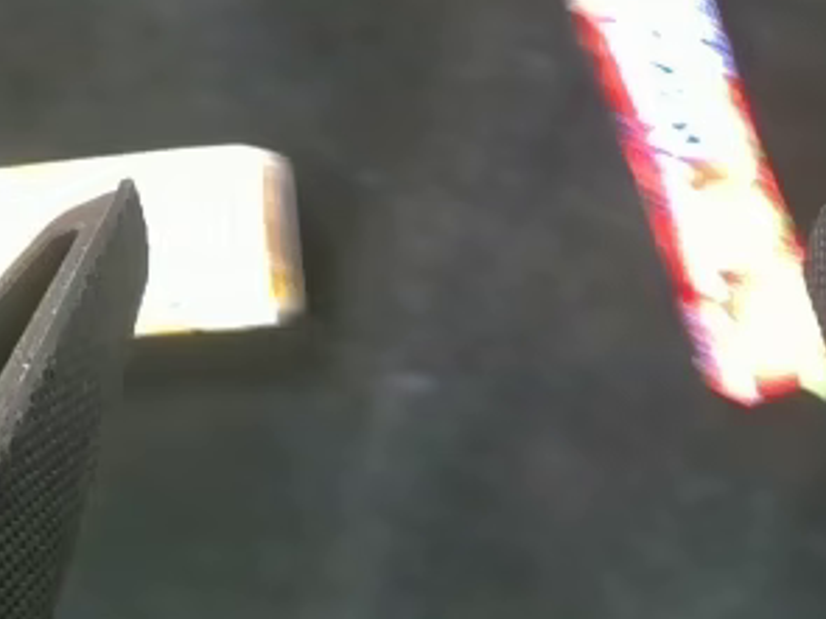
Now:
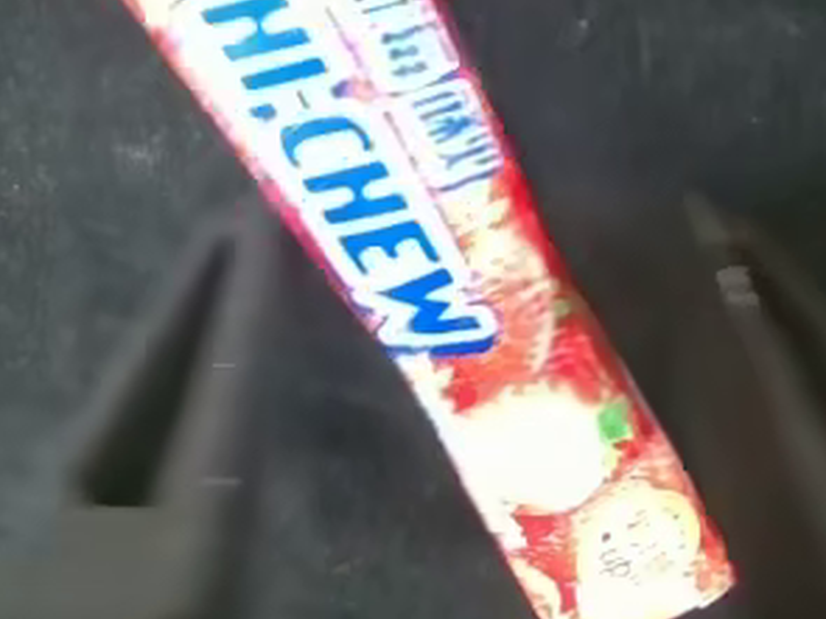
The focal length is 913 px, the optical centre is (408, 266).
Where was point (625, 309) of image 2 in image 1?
[785, 190]
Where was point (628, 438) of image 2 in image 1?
[785, 236]
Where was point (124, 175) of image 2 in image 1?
[532, 71]
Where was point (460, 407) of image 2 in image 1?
[697, 195]
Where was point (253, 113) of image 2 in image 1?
[624, 23]
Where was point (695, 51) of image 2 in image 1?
out of view
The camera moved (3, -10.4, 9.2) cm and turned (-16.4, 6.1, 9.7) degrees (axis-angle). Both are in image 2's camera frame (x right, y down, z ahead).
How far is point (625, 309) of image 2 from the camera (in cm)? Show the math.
Same point in image 1: (785, 190)
Lens distortion: small
With the camera's turn undone = (785, 190) rotated by (16.4, -6.1, -9.7) degrees = (658, -137)
Disparity in y = -137 − 309 = -446 px
Pixels from centre = -137 − 266 = -403 px
Depth = (focal length × move down − pixels from centre × move ahead) ÷ disparity = (913 × (-10.4) − (-403) × 9.2) ÷ (-446) = (-9495.2 − (-3707.6)) ÷ (-446) = -5787.6 ÷ (-446) = 13.0 cm
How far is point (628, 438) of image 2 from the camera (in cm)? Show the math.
Same point in image 1: (785, 236)
Lens distortion: small
With the camera's turn undone = (785, 236) rotated by (16.4, -6.1, -9.7) degrees = (662, -86)
Disparity in y = -86 − 438 = -524 px
Pixels from centre = -86 − 266 = -352 px
Depth = (focal length × move down − pixels from centre × move ahead) ÷ disparity = (913 × (-10.4) − (-352) × 9.2) ÷ (-524) = (-9495.2 − (-3238.4)) ÷ (-524) = -6256.8 ÷ (-524) = 11.9 cm
